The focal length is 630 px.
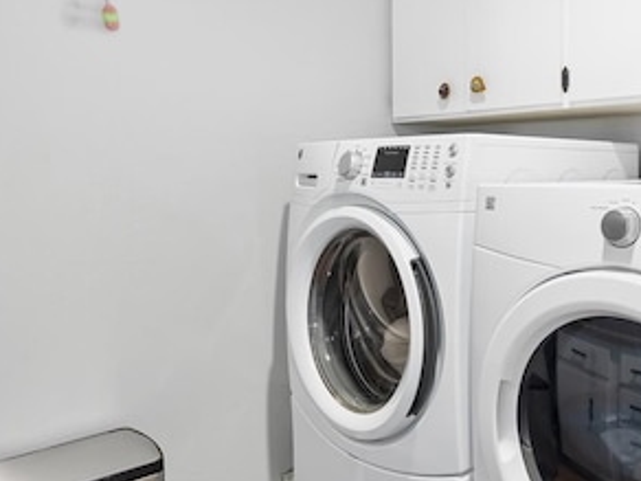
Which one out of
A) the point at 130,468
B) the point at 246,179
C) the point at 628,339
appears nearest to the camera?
the point at 628,339

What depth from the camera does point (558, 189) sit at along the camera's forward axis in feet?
3.75

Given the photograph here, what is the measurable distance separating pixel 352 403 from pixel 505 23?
3.87ft

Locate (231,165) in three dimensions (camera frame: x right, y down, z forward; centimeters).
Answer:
(-26, -23, 193)

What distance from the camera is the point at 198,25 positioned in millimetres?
1827

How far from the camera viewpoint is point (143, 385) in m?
1.84

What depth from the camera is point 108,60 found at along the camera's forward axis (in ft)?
5.59

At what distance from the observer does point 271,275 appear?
2.04 metres

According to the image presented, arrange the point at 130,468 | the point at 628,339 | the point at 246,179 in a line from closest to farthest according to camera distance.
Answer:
the point at 628,339, the point at 130,468, the point at 246,179

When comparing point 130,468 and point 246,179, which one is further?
point 246,179

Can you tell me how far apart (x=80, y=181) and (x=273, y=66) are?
2.19 feet

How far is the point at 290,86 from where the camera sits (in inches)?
79.5

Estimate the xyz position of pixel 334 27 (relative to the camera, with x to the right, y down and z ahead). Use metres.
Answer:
(0.05, -0.73, 2.10)

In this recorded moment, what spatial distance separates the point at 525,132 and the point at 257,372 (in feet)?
4.07

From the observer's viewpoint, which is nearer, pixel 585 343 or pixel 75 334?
pixel 585 343

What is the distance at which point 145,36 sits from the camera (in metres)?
1.75

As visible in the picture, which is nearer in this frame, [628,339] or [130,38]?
[628,339]

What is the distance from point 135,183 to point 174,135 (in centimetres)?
17

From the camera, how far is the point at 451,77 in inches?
78.4

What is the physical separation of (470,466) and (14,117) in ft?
4.40

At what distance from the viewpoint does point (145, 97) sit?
69.5 inches

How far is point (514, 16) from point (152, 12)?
103cm

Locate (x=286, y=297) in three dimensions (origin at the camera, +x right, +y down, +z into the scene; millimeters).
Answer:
(-87, 155, 1840)
